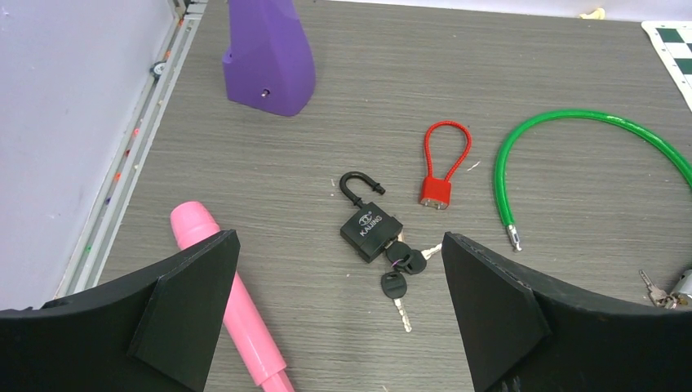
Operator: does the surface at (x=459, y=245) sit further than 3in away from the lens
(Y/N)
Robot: Y
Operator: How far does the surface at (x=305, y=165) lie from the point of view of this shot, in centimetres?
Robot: 46cm
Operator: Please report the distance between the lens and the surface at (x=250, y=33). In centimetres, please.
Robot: 40cm
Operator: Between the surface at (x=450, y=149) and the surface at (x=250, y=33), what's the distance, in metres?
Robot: 0.29m
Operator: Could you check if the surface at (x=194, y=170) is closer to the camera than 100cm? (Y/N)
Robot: Y
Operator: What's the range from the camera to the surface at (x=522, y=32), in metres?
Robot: 0.59m
